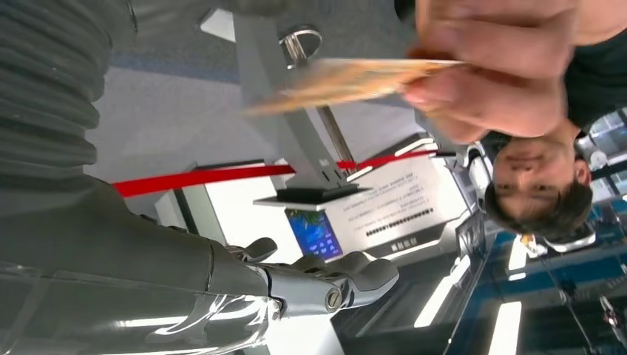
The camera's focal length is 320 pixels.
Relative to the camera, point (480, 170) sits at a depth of 170 cm.
